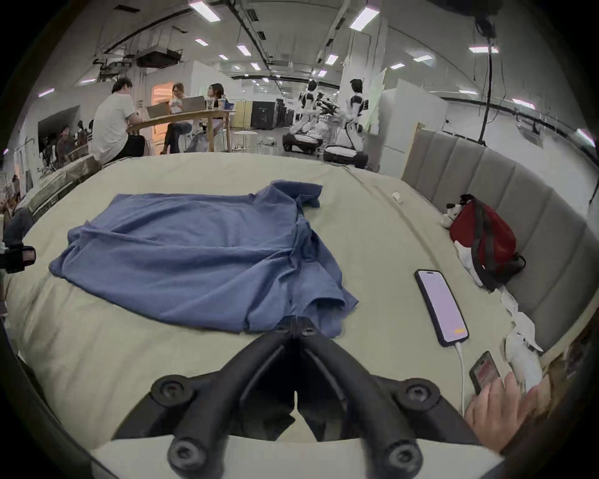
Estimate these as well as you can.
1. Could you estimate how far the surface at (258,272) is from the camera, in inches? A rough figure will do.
9 inches
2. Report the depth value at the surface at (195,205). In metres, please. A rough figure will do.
0.36 metres
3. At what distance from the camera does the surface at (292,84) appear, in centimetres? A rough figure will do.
551 centimetres
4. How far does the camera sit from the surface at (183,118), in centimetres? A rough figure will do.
121 centimetres
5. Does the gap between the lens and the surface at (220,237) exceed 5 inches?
Yes
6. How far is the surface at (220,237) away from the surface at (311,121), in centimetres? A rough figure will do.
397 centimetres
